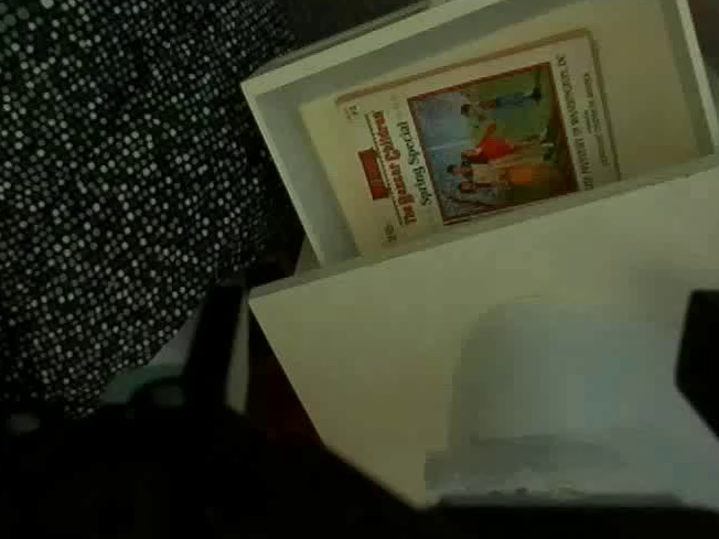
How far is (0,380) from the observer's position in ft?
1.742

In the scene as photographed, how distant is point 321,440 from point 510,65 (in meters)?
0.338

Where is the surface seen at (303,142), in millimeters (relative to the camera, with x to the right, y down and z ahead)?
(-44, -100, 633)

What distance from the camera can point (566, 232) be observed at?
1.830ft

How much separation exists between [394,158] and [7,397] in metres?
0.335

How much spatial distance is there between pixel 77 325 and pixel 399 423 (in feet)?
0.881

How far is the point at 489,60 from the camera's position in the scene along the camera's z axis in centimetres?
59.5

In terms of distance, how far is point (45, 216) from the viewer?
21.16 inches

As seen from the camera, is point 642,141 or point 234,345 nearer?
point 234,345

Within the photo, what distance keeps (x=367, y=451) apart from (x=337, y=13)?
0.683 metres

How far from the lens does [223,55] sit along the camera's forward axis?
0.593 m

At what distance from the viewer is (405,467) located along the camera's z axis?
69.1 centimetres

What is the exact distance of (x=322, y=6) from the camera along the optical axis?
44.45 inches

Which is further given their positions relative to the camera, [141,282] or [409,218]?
[409,218]

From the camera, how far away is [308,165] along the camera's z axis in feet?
2.087

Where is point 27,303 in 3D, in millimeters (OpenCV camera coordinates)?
(-227, 23, 541)

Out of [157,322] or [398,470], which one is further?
[398,470]
